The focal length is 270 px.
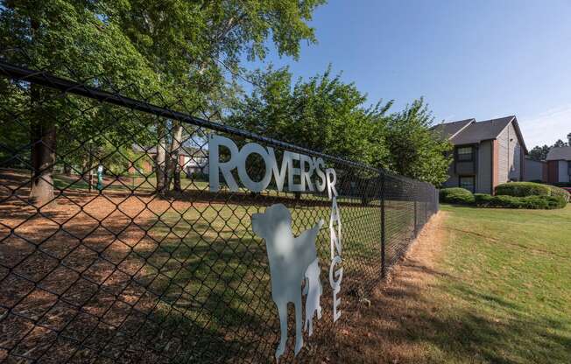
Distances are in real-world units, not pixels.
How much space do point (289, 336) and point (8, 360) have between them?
2.11 metres

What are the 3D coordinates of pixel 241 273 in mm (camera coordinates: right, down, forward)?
(-616, 1275, 3816)

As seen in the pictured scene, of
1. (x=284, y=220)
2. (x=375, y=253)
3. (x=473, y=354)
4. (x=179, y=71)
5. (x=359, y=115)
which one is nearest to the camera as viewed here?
(x=284, y=220)

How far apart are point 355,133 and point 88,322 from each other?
11.1 m

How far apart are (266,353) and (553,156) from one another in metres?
51.2

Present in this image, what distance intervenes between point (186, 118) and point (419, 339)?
2846mm

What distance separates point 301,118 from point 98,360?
37.9 ft

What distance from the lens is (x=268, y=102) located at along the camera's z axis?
13.4 metres

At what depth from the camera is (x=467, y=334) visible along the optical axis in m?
2.74

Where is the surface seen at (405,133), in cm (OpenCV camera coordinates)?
(649, -264, 1486)

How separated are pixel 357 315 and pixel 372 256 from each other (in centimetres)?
155

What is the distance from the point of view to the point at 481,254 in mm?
5551

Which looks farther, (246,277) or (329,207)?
(246,277)

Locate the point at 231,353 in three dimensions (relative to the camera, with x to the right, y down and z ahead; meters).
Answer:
(-0.44, 1.42, 2.26)

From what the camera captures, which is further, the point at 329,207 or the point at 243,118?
the point at 243,118

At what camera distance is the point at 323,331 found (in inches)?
98.7

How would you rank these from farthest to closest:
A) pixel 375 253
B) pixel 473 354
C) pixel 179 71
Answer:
pixel 179 71, pixel 375 253, pixel 473 354

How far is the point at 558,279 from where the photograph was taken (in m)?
4.22

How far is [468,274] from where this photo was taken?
14.4ft

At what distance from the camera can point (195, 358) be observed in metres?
2.19

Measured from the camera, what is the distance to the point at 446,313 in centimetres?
312

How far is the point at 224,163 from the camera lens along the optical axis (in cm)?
146

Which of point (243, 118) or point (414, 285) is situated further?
point (243, 118)
